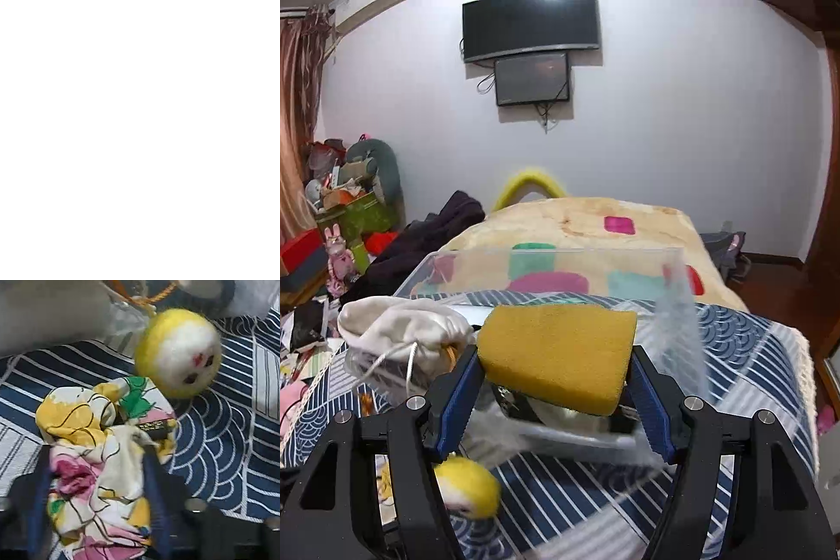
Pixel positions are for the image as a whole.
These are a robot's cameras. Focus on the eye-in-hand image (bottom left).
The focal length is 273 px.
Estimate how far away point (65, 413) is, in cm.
11.6
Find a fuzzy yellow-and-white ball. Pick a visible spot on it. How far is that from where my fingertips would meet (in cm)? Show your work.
Where the fingertips would meet: pixel (99, 456), depth ≈ 13.1 cm
Fuzzy yellow-and-white ball: pixel (179, 352), depth ≈ 12.5 cm
Ahead = object depth − fingertip depth = 12.5 − 13.1 = -0.6 cm
Right of the fingertips ≈ 3.8 cm
Down from the fingertips ≈ -5.1 cm
Distance = √(ahead² + right² + down²) = √((-0.6)² + 3.8² + (-5.1)²) = 6.4 cm
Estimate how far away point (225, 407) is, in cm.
15.1
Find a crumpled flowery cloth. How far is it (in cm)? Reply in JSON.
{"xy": [104, 449], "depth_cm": 10.6}
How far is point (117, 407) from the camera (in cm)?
12.0
